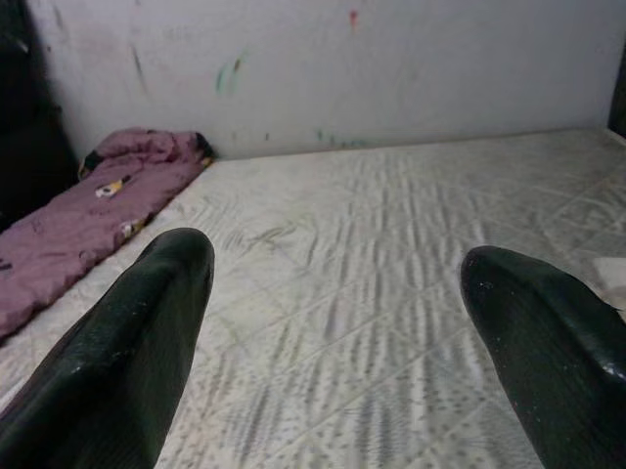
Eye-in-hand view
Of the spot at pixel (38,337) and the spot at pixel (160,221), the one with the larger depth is the spot at pixel (160,221).
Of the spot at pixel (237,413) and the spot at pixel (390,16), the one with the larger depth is the spot at pixel (390,16).
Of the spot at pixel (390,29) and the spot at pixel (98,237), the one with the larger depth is the spot at pixel (390,29).
